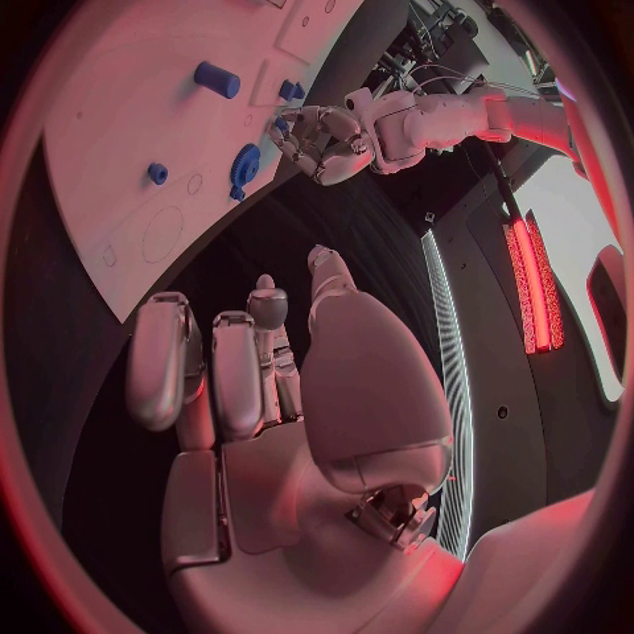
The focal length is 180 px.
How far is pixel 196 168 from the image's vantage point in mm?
150

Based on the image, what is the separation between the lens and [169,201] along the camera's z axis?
0.462 feet

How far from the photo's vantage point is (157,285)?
0.200 m

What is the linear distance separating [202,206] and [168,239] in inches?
2.49

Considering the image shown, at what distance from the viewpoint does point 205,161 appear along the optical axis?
15.7cm

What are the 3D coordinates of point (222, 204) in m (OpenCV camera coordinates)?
(-0.147, -0.147, 0.249)

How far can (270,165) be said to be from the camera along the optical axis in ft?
1.076

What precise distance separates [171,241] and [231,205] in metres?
0.138

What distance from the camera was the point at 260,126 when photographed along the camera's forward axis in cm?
20.4

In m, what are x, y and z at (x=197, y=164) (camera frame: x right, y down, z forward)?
(-0.129, -0.137, 0.149)

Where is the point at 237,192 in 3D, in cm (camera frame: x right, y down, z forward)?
(-12.0, -16.0, 24.6)

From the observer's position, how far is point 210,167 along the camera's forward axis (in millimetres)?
171

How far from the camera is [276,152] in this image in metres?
0.312

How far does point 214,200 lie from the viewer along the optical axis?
22.2cm

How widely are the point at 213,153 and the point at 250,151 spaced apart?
66 millimetres

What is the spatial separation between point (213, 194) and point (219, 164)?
1.56 inches
